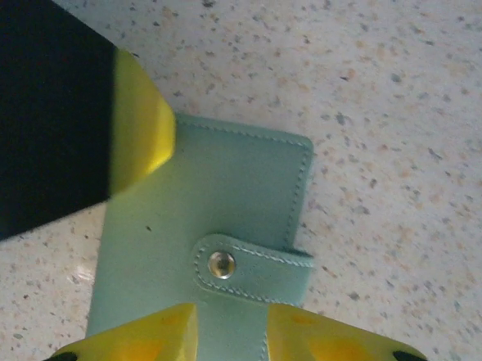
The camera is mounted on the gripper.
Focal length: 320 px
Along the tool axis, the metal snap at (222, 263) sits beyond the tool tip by 2.8 cm.
